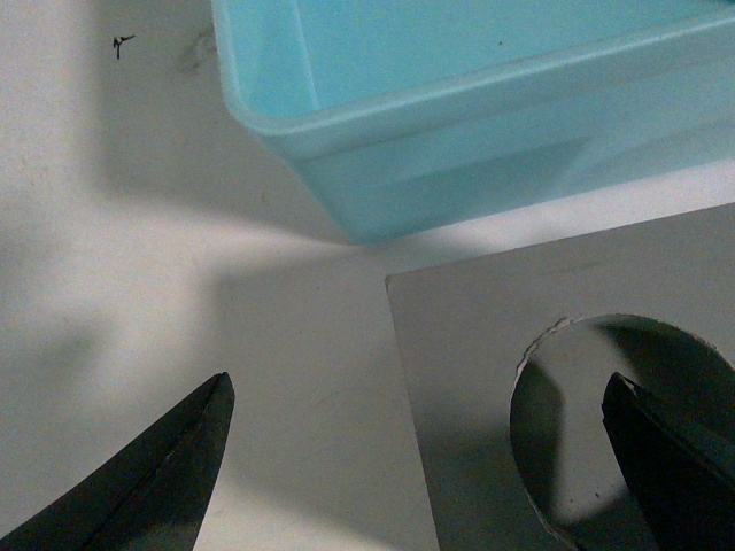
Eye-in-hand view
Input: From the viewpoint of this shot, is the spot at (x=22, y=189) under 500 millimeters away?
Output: yes
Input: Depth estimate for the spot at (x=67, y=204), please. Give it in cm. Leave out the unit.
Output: 21.9
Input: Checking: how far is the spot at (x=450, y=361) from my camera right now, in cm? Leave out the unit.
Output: 10.2
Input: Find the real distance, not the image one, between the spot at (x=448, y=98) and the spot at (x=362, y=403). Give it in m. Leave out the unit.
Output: 0.123
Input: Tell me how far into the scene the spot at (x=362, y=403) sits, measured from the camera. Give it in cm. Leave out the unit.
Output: 18.0
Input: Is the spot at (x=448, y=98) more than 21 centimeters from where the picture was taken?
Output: no
